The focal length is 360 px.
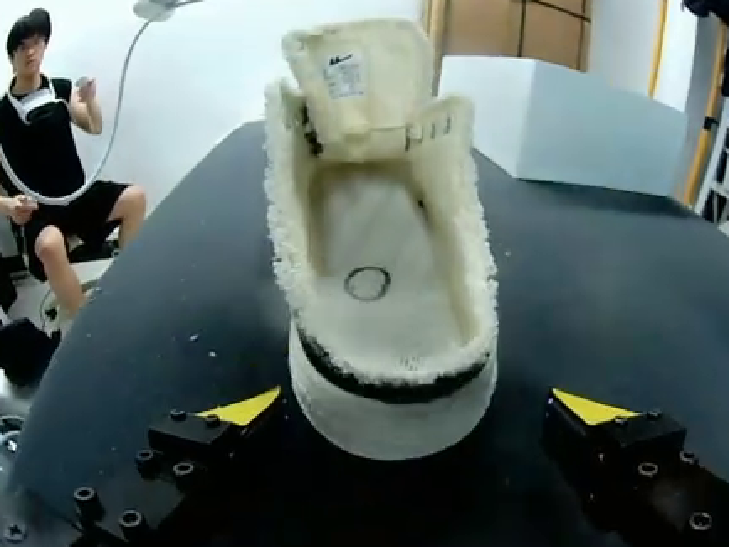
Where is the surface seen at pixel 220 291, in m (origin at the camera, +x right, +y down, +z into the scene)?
(-0.080, 0.010, 0.186)

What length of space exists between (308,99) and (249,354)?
0.127 m

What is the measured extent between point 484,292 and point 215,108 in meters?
1.623

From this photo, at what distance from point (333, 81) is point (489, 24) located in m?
1.416

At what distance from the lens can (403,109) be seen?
0.194 metres

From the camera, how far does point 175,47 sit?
117.2 cm

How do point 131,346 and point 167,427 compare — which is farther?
point 131,346

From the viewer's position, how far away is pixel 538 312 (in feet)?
0.564

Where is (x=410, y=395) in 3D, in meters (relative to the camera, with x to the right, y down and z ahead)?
(0.011, 0.030, 0.082)

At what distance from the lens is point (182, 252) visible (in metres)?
0.222

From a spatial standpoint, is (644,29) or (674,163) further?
(644,29)

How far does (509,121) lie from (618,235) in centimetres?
19.3

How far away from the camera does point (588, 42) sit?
46.06 inches

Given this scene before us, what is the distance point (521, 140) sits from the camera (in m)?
0.346

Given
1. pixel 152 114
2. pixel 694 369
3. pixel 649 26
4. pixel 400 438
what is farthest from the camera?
pixel 152 114

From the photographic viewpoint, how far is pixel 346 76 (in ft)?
0.630

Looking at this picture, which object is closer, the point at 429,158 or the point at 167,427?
the point at 167,427

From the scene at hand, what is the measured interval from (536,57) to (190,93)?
5.059 ft

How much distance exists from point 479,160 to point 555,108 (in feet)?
0.418

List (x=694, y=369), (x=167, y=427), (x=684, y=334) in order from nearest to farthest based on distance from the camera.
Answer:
(x=167, y=427) → (x=694, y=369) → (x=684, y=334)

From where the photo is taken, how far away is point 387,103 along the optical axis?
19.6 cm

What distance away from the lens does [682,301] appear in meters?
0.175

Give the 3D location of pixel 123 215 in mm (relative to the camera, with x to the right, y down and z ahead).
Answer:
(-940, -215, 1124)
